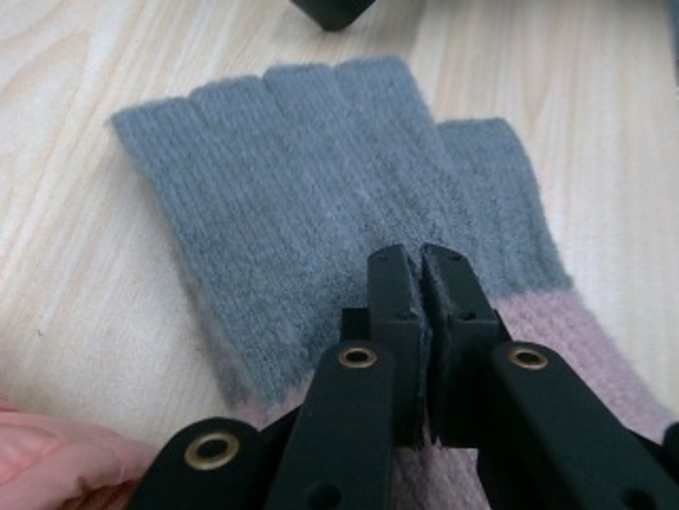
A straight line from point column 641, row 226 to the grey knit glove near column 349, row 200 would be 10.9 centimetres long.
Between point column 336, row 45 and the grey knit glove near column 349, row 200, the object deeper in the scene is point column 336, row 45.
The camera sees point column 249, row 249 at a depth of 12.7 centimetres.
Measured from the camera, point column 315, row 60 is 18.2 centimetres away.
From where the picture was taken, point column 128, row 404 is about 12.5 centimetres away.
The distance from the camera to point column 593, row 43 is 19.9 centimetres.
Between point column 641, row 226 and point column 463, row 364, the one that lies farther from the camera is point column 641, row 226.
